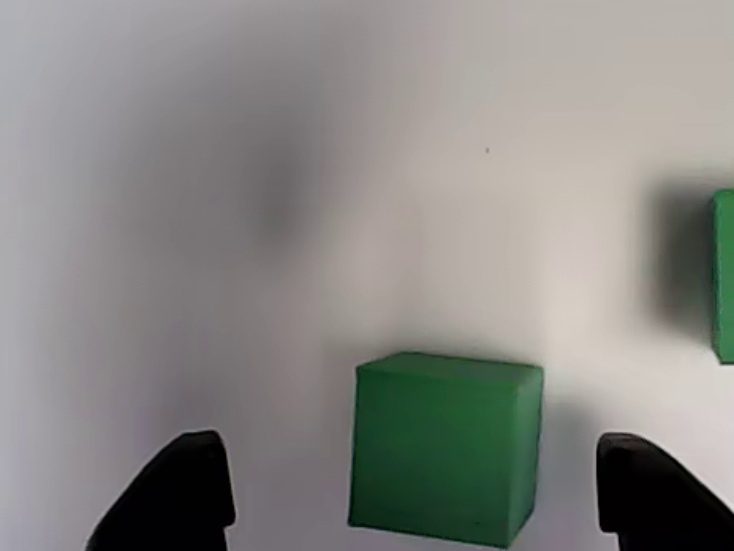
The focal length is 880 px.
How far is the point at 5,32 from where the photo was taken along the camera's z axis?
0.500 feet

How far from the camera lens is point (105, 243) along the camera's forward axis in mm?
142

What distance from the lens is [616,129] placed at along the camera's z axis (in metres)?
0.12

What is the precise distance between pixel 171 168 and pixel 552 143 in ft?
0.20

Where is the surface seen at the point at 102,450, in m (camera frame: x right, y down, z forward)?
(-0.047, 0.030, 0.142)

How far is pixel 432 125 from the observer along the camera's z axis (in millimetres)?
124

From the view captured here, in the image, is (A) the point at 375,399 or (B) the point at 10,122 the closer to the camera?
(A) the point at 375,399

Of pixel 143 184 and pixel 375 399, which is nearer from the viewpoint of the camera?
pixel 375 399

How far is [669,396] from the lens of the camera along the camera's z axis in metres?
0.11

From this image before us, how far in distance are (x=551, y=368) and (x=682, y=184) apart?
3.1 centimetres

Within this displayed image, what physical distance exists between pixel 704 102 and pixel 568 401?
0.152 ft

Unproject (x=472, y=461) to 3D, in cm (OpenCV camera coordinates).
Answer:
(1.2, 2.1, 9.8)

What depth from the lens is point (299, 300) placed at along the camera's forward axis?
0.13 meters

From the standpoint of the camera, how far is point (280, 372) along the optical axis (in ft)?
0.43

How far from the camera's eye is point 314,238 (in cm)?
12.9

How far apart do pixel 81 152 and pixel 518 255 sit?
0.08 m

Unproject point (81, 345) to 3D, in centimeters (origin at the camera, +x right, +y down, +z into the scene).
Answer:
(-5.1, 1.2, 14.3)

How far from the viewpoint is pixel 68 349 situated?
0.472 feet

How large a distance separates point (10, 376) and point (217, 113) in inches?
2.54

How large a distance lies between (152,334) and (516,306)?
59 mm
